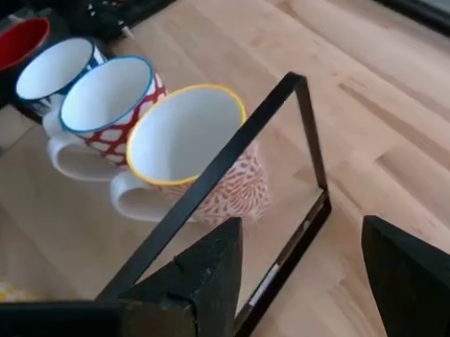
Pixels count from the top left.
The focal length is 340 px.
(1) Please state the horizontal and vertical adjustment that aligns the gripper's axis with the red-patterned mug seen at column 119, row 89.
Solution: 5.5 inches to the left, then 0.9 inches up
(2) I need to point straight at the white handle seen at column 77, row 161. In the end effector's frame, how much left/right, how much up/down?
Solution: 6.9 inches to the left, then 1.3 inches down
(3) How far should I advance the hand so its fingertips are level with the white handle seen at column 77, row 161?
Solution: 6.8 inches
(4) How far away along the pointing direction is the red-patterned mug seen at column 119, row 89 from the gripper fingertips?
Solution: 7.7 inches
